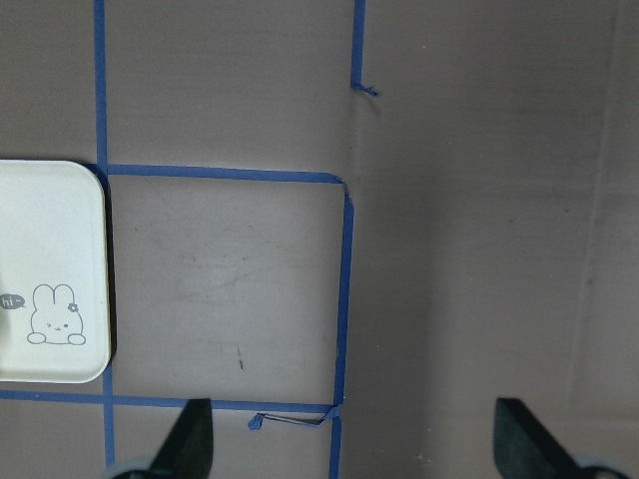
Question: Estimate how far from the lens pixel (422, 236) is.
Answer: 17.9in

Question: How far is pixel (59, 434) from where the picture was taken?
Answer: 19.3in

Question: i need the depth for pixel (330, 148)
Answer: 17.4in

Question: Distance of pixel (470, 36) from the lens?
Answer: 16.8in

